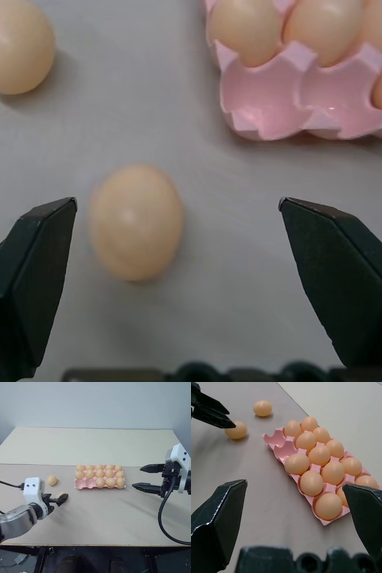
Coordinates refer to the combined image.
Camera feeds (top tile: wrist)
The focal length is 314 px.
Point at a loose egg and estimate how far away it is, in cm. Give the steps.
Location: (135, 221)
Edges: (132, 165), (140, 281)
Size in pixels = sqrt((140 - 132)**2 + (281 - 165)**2) = 116 px
Real size ~ 4.7 cm
Distance = focal length * real size / size in pixels = 314 * 4.7 / 116 = 12.7 cm
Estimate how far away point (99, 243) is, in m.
0.12
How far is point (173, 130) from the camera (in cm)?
17.3
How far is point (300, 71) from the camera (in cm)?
17.5
